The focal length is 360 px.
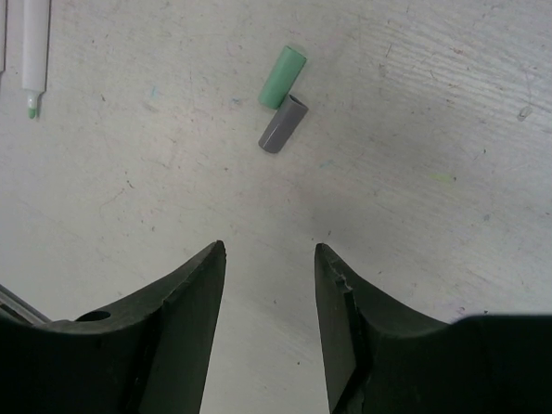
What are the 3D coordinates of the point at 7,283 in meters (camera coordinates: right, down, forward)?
(-0.238, 0.068, 0.323)

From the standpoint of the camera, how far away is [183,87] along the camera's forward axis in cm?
21.4

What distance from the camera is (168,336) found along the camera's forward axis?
8.0 cm

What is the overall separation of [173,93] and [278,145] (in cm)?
7.5

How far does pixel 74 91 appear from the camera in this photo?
0.244 meters

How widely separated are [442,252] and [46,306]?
31.5 centimetres

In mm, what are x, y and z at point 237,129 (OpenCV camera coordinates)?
(-22, -44, 208)

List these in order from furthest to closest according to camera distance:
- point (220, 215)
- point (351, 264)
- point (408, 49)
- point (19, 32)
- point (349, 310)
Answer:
point (19, 32) > point (220, 215) > point (351, 264) > point (408, 49) > point (349, 310)

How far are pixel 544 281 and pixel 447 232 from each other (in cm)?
4.9

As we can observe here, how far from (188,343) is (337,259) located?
2.19 inches

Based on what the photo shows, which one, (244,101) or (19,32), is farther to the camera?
(19,32)

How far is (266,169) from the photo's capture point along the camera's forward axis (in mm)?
207

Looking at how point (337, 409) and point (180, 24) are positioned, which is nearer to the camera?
point (337, 409)

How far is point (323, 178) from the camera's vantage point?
0.644 feet

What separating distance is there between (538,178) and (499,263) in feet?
0.143

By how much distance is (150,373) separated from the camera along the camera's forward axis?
0.069 meters

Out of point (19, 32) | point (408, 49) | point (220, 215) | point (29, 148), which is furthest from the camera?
point (29, 148)

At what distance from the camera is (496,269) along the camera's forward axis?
0.574 feet

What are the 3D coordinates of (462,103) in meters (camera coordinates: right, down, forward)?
(0.086, -0.047, 0.164)

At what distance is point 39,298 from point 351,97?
0.304m

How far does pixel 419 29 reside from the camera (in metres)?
0.163

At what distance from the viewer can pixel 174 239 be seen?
243 mm

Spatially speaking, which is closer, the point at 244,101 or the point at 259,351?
the point at 244,101
